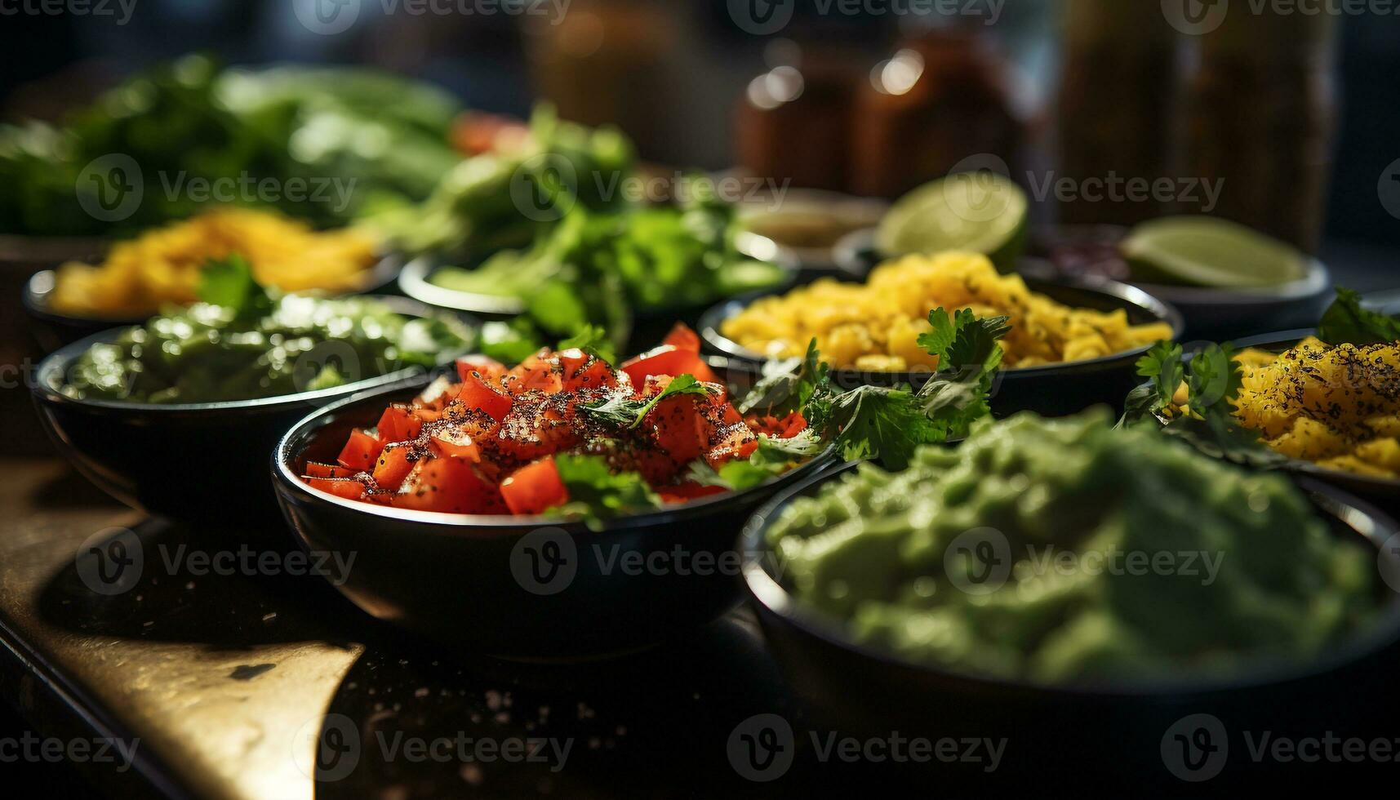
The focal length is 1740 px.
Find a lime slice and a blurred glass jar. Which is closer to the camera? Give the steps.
Lime slice: pixel (1210, 254), depth ≈ 59.4 cm
Blurred glass jar: pixel (1264, 119), depth ≈ 65.8 cm
Comparison: 59.4 < 65.8
Answer: lime slice
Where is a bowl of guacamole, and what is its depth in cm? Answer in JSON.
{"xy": [225, 387], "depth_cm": 50.3}
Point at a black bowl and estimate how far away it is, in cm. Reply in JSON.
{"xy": [520, 557], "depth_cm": 38.7}
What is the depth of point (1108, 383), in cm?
46.3
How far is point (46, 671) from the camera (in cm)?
43.6
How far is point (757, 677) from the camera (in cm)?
41.8
